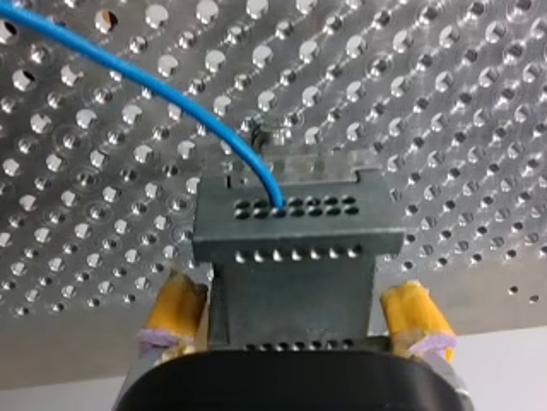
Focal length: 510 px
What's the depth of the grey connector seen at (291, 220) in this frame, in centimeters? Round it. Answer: 11 cm
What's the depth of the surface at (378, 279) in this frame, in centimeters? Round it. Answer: 30 cm
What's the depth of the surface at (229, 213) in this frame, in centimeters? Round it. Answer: 11 cm
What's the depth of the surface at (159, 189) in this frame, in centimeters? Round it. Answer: 26 cm
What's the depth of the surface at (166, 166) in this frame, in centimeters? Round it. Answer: 25 cm
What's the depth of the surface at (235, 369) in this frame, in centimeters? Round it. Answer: 8 cm
